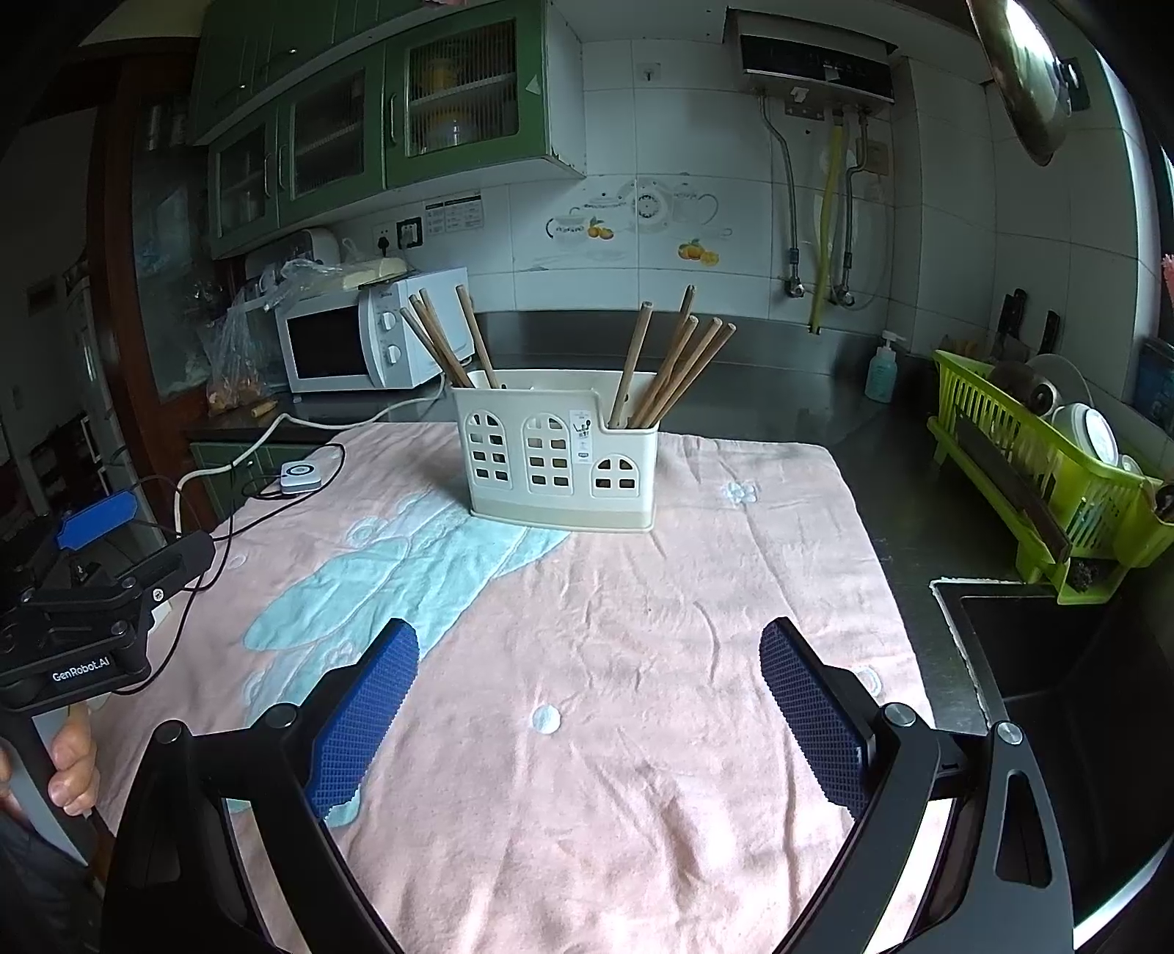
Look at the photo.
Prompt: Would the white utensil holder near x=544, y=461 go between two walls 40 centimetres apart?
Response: Yes

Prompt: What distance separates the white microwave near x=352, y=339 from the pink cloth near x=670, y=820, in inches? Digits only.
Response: 41.0

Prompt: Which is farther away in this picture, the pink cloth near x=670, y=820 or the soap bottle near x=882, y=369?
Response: soap bottle

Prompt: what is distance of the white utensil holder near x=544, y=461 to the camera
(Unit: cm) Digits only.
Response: 42.0

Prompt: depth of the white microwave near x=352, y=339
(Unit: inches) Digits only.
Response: 34.7

